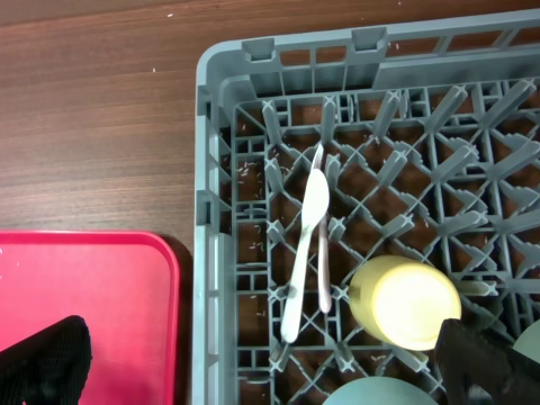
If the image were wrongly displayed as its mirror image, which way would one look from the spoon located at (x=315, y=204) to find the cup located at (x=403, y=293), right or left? left
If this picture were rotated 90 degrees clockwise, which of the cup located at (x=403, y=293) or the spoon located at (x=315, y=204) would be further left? the cup
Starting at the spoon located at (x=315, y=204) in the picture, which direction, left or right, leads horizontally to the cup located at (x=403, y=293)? right
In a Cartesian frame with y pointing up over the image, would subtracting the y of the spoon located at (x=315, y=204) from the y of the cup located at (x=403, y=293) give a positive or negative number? negative
